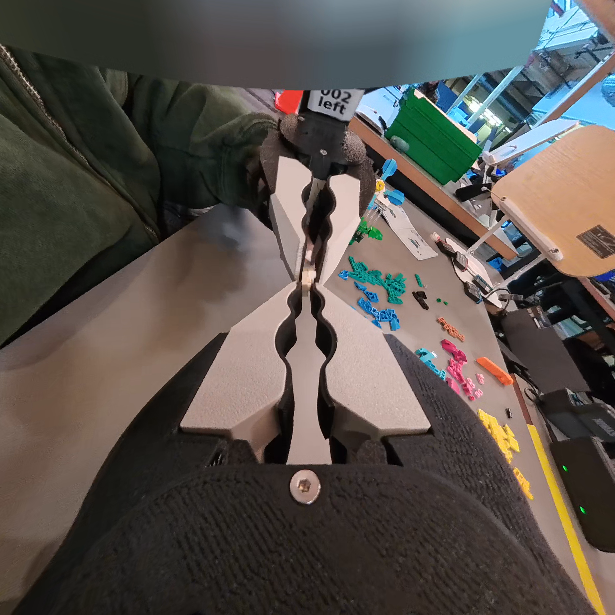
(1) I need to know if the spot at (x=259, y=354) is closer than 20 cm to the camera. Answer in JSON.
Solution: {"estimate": true}
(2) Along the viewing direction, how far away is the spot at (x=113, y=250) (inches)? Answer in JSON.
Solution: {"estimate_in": 8.7}
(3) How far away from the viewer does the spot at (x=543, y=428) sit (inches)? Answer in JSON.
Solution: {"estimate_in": 17.2}
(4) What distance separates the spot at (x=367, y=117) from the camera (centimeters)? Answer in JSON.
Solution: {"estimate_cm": 76.3}
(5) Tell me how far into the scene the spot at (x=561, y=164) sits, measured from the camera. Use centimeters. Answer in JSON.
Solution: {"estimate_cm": 61.3}
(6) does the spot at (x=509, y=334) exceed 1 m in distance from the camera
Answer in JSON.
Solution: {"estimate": false}
